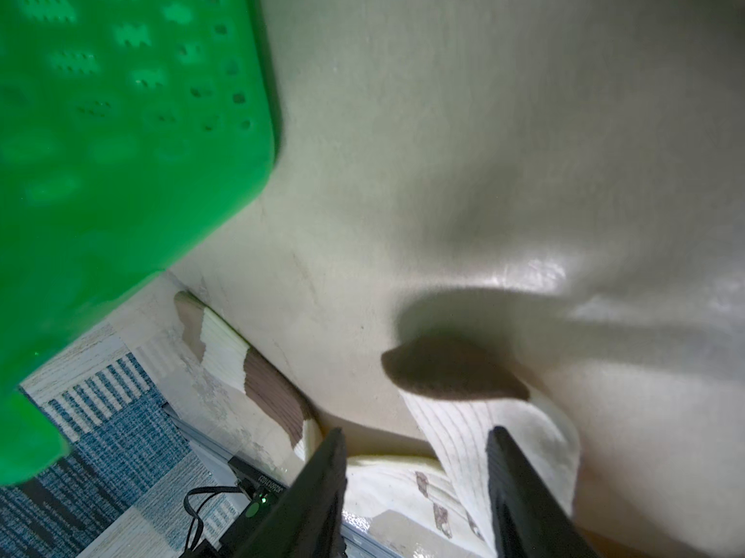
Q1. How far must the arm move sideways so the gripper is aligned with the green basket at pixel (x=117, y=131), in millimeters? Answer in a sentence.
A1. Laterally, the green basket at pixel (x=117, y=131) lies away from the gripper tips by 64 mm to the left.

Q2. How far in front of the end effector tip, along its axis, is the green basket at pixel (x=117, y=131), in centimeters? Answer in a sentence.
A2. Only counting the approach direction, the green basket at pixel (x=117, y=131) is forward of the fingertip plane by 1.0 cm.

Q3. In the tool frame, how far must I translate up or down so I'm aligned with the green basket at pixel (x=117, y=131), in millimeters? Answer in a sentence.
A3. For the arm to point straight at the green basket at pixel (x=117, y=131), its up/down shift in the end effector's frame is 81 mm up.

